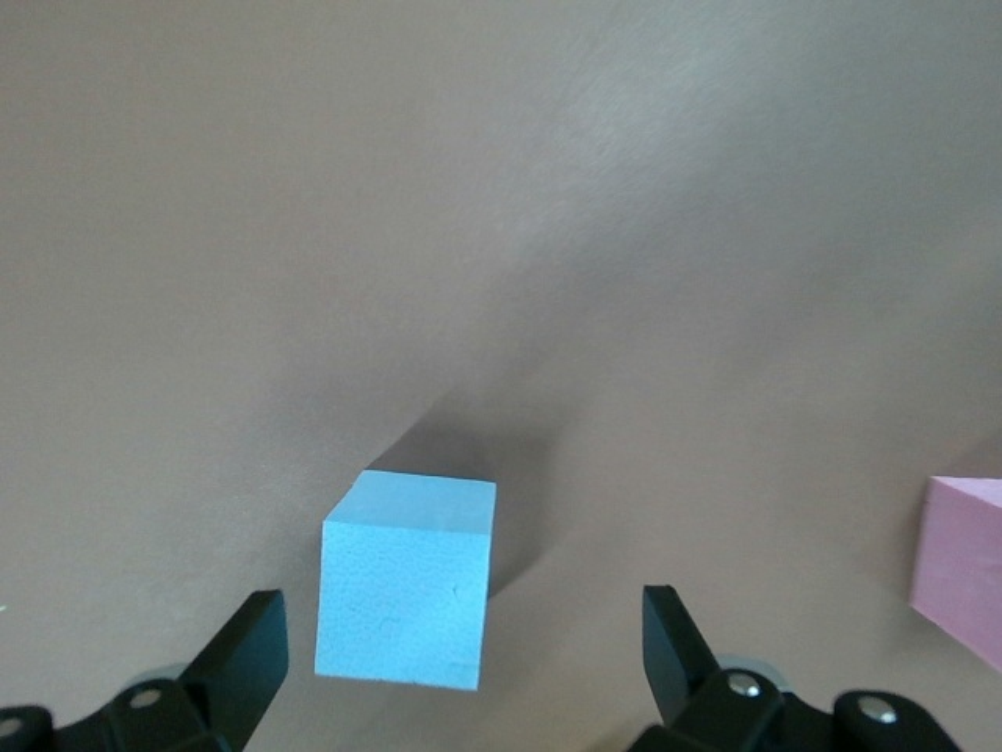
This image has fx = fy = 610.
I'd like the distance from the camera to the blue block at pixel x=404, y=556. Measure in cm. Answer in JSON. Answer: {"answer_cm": 21.3}
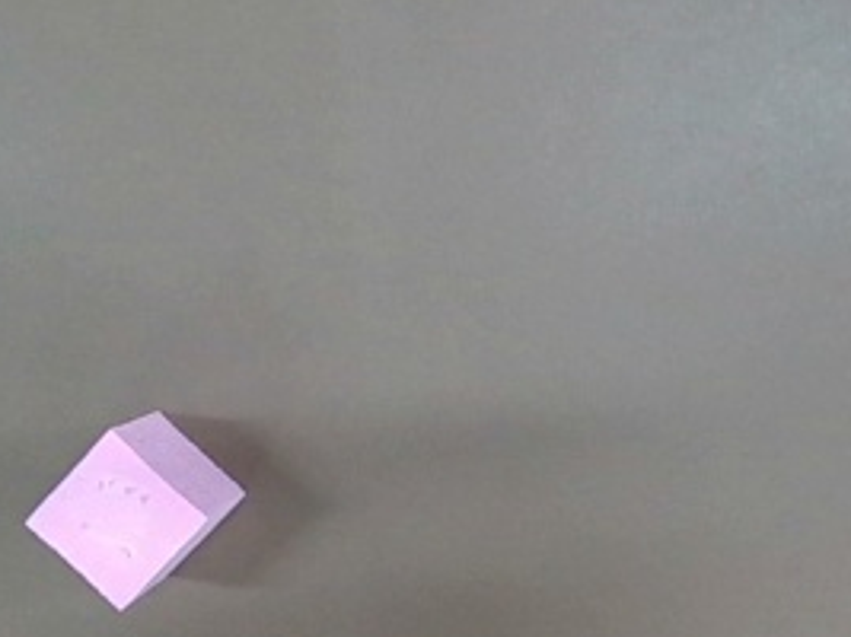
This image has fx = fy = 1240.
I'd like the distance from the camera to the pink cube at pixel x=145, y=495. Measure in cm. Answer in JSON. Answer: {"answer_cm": 55.8}
